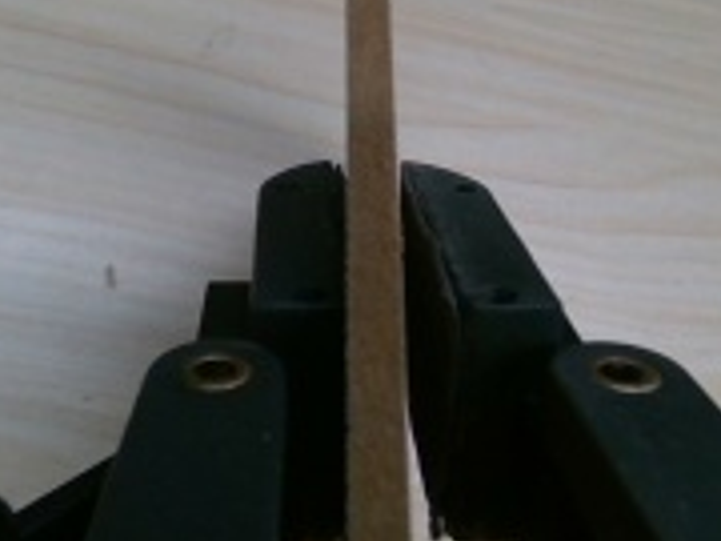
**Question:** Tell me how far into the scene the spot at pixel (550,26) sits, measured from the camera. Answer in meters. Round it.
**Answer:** 0.29 m

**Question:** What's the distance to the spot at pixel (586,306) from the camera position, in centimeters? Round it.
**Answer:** 24 cm

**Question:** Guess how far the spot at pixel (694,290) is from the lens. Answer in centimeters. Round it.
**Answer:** 26 cm

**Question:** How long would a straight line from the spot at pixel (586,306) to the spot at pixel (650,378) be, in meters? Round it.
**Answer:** 0.17 m

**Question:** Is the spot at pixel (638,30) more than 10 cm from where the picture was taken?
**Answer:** Yes

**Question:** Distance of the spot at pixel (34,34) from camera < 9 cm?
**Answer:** No

